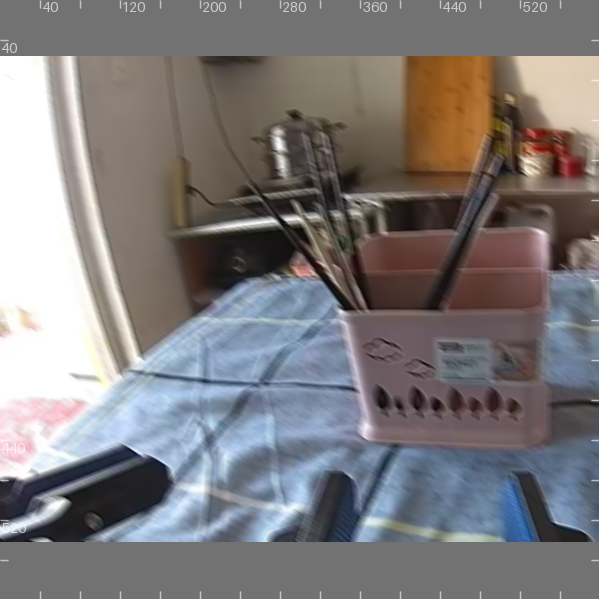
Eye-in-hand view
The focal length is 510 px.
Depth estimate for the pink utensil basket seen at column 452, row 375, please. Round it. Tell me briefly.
About 1 foot from the camera.
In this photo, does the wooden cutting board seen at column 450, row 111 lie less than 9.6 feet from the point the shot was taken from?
Yes.
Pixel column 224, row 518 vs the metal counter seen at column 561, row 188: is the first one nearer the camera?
Yes.
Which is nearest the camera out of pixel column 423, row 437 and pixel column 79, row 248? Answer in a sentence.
Pixel column 423, row 437 is nearer the lens.
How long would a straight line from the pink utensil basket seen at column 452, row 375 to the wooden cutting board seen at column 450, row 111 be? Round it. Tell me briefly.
5 feet or so.
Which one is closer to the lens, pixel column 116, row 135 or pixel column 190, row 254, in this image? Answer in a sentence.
Pixel column 116, row 135 is the nearer one.
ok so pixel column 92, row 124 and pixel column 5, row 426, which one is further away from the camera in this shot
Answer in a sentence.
Pixel column 5, row 426 is more distant.
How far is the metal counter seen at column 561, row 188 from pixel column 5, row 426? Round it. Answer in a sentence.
It's about 8 feet.
